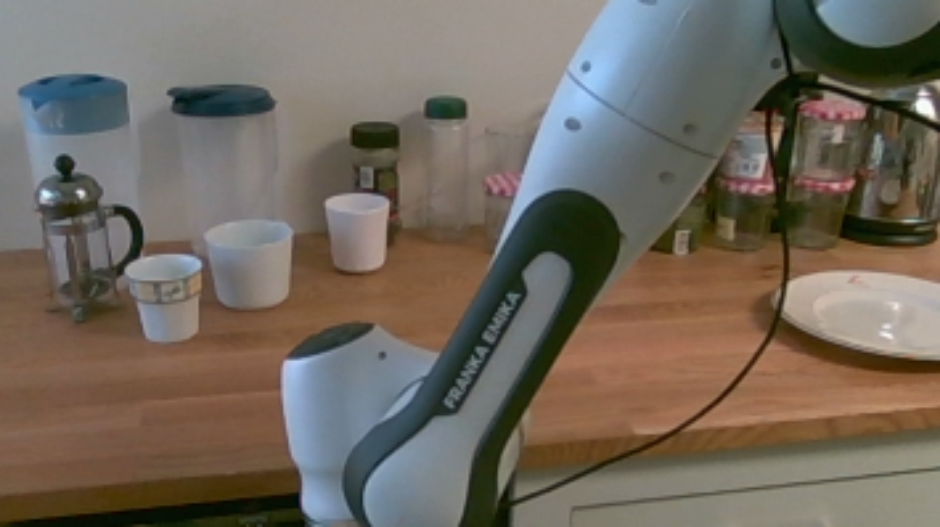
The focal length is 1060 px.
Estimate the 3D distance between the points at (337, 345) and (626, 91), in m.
0.27
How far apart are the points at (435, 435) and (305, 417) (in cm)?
14.2
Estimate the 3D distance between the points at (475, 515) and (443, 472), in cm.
3.5
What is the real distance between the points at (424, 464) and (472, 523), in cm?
4.9
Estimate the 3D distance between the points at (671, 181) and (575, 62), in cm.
9.2
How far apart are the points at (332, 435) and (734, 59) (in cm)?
36.2
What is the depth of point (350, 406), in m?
0.75
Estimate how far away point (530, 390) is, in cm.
63.1
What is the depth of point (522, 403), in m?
0.63
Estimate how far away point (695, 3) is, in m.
0.58
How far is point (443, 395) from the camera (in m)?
0.64
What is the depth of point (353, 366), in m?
0.74
